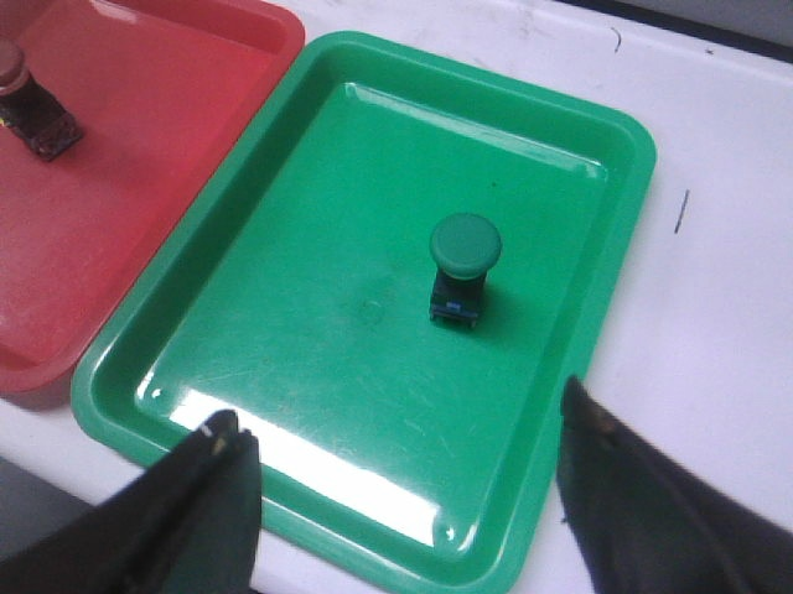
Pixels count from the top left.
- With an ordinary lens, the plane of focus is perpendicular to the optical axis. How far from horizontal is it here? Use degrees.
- 26 degrees
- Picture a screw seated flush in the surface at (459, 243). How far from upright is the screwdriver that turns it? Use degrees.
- 3 degrees
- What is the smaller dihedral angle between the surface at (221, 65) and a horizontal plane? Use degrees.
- 1 degree
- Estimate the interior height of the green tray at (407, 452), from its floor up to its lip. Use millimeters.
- 29 mm
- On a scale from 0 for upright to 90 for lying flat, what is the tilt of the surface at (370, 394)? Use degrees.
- 89 degrees
